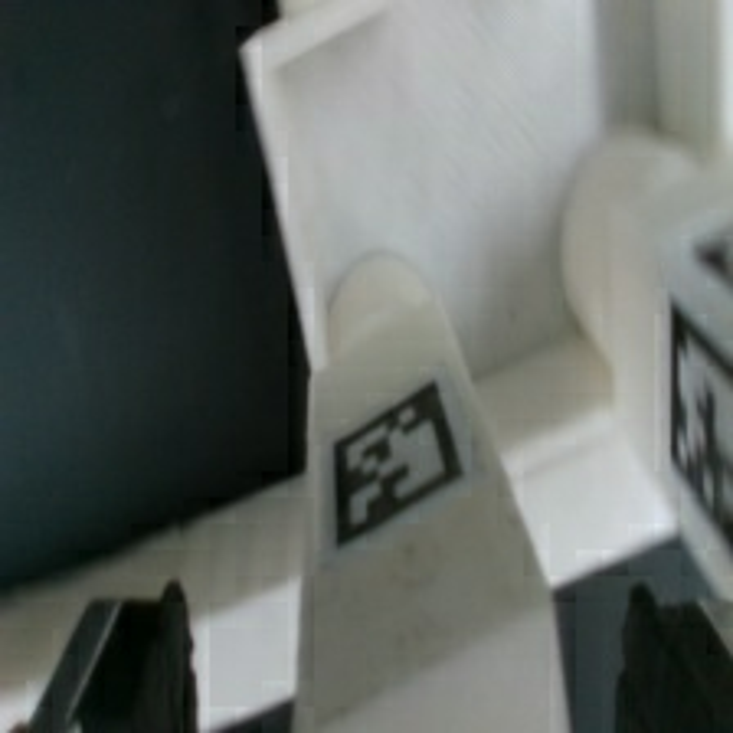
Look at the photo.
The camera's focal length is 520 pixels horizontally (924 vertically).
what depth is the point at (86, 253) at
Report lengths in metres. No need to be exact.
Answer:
approximately 0.13 m
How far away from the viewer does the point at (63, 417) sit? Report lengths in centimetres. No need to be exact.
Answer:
approximately 14 cm
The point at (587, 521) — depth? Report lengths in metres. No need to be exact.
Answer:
approximately 0.13 m
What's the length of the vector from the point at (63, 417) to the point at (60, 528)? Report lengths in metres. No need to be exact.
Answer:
approximately 0.02 m
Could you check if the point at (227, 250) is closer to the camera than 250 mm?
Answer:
yes
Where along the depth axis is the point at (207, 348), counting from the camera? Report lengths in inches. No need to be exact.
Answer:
approximately 6 in
